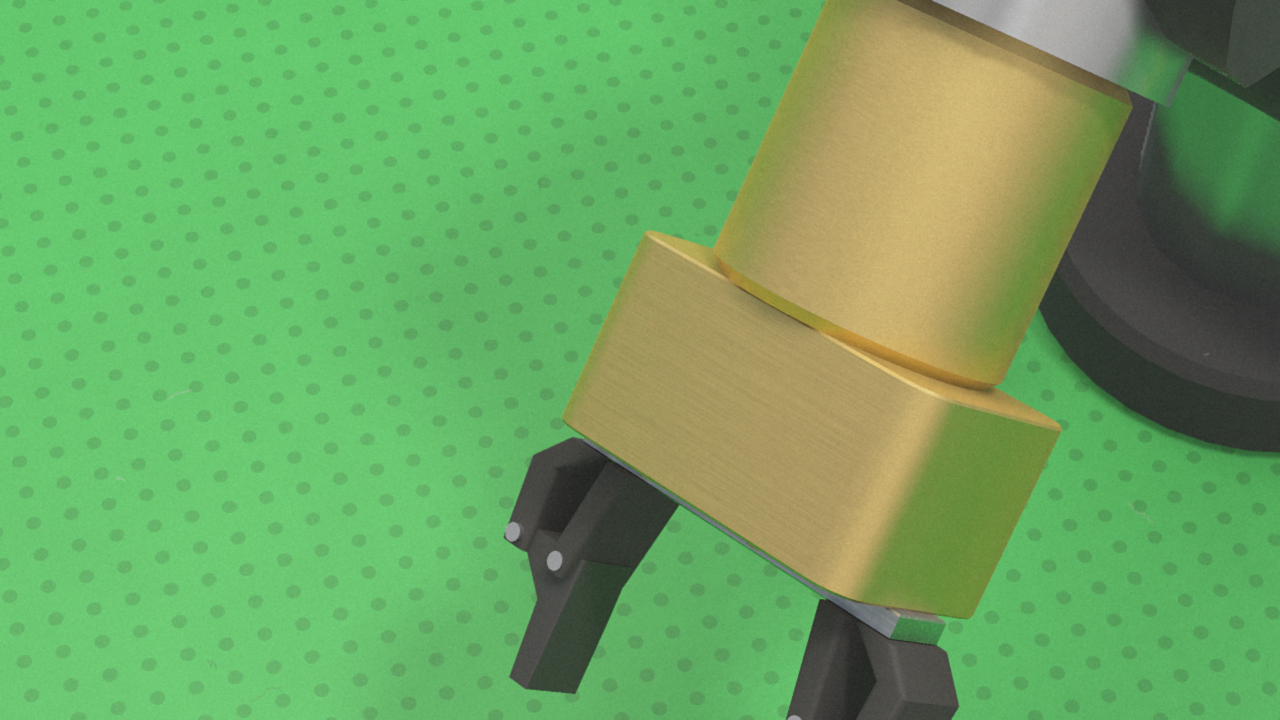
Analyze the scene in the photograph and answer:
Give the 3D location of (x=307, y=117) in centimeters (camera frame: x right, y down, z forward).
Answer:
(-10.8, -7.9, 93.9)

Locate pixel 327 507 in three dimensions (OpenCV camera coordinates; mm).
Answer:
(-92, 44, 855)

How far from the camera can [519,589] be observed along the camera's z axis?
840 mm

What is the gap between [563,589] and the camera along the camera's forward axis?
0.67 meters

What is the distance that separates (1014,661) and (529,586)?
141 mm

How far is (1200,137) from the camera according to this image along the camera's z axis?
0.82 meters

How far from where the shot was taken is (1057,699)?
32.37 inches

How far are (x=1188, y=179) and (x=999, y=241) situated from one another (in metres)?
0.25

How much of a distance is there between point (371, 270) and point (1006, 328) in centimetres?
33.0

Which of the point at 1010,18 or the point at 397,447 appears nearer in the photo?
the point at 1010,18

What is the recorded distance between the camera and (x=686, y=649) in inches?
32.66

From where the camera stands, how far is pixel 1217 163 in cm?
82.2

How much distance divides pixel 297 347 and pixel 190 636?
4.10 inches

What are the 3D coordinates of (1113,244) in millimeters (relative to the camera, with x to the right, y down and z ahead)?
(142, -35, 871)

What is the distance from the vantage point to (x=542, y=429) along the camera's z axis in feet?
2.86

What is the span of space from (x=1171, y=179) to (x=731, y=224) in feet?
0.84

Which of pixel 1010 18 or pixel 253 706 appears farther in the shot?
pixel 253 706

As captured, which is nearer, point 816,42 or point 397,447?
point 816,42

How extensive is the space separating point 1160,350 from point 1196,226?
38 mm

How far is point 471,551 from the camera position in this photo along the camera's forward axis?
84.7 cm

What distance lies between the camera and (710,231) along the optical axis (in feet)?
3.00
